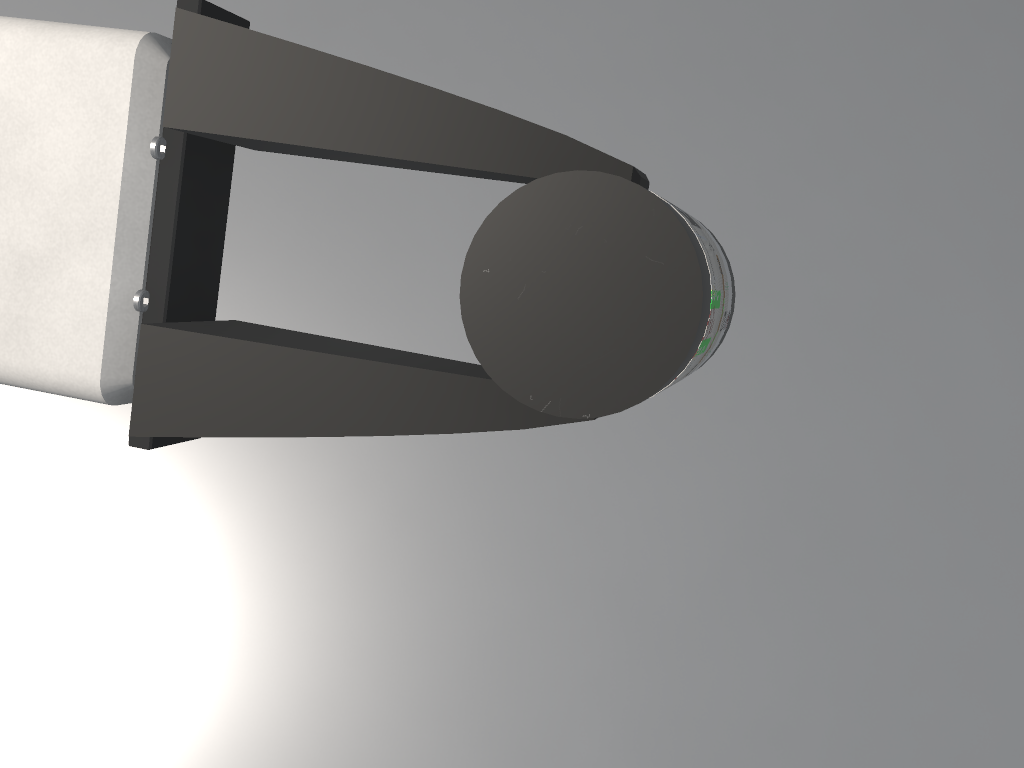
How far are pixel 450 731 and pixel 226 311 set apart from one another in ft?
0.560

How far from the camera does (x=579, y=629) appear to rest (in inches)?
15.94

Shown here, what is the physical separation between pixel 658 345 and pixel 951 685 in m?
0.254

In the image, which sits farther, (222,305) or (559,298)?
(222,305)

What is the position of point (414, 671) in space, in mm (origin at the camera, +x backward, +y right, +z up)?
(-401, -33, -96)

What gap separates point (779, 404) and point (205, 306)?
0.727ft

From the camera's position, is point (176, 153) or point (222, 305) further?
point (222, 305)

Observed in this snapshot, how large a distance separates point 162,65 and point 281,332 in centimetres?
6.6

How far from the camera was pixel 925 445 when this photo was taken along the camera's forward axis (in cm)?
42.2

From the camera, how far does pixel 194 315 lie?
0.922 ft

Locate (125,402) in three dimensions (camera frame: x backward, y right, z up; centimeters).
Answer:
(-27.8, -8.9, -0.4)

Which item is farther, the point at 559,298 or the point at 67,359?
the point at 67,359

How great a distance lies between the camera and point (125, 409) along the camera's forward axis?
0.430m

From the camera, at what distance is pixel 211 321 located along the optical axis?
0.944 ft

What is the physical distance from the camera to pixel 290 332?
0.289 m

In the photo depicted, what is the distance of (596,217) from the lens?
0.202 m

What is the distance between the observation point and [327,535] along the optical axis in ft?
1.363

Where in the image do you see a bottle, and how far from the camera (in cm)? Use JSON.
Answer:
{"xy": [593, 294], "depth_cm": 20.3}
